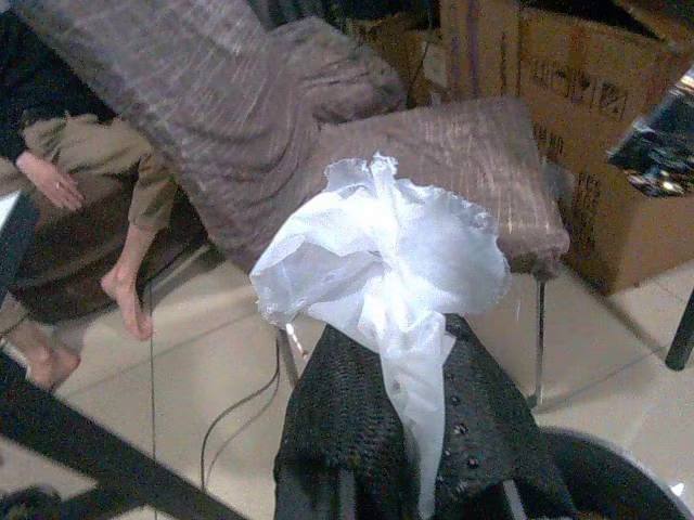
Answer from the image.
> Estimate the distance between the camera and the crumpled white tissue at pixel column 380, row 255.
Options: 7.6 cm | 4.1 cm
7.6 cm
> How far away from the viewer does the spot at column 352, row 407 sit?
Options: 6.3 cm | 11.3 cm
6.3 cm
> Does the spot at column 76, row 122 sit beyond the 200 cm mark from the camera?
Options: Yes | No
No
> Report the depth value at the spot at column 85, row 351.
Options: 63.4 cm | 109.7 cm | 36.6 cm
109.7 cm
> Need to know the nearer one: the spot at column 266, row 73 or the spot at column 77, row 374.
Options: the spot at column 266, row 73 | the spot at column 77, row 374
the spot at column 266, row 73
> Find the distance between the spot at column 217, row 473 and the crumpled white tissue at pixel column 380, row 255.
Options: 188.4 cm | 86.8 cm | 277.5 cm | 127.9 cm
86.8 cm
